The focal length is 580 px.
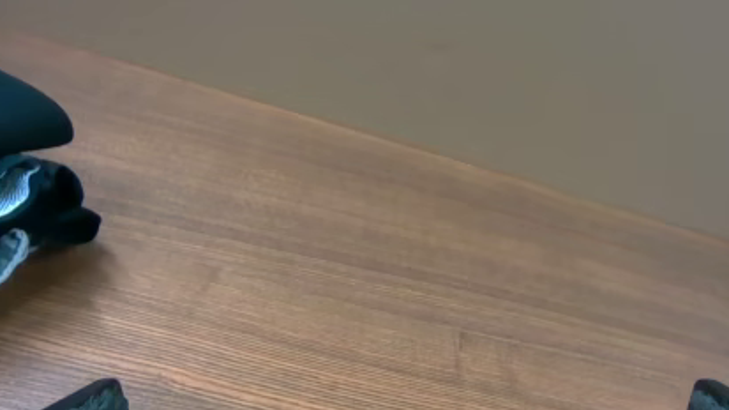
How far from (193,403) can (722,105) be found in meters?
0.56

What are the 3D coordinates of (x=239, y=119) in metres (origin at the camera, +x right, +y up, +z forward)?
(-0.120, 0.083, 0.567)

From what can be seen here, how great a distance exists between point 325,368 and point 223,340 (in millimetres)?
59

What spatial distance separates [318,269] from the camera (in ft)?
1.33

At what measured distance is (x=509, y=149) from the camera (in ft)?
2.00

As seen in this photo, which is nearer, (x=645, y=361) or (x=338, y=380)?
(x=338, y=380)

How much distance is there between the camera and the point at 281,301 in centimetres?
36.6

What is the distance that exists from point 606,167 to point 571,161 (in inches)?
1.57

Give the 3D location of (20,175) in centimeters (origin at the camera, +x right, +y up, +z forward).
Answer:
(-16.3, 1.4, 28.6)

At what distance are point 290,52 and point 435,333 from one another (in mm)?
335

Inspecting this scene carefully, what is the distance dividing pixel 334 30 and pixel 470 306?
0.31 m

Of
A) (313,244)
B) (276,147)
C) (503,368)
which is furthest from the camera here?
(276,147)

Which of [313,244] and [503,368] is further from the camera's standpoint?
[313,244]

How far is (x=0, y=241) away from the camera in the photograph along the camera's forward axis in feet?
0.94

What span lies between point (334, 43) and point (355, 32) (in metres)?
0.02

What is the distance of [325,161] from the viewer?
54.0 cm

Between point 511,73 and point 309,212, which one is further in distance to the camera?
point 511,73

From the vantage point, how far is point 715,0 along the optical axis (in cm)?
50.7

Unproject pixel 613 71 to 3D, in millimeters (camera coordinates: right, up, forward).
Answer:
(249, 134, 554)

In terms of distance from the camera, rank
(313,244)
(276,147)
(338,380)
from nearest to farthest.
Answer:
(338,380) < (313,244) < (276,147)

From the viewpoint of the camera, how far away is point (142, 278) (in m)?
0.35

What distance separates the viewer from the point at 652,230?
61.2cm

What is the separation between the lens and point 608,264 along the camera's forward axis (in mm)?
520
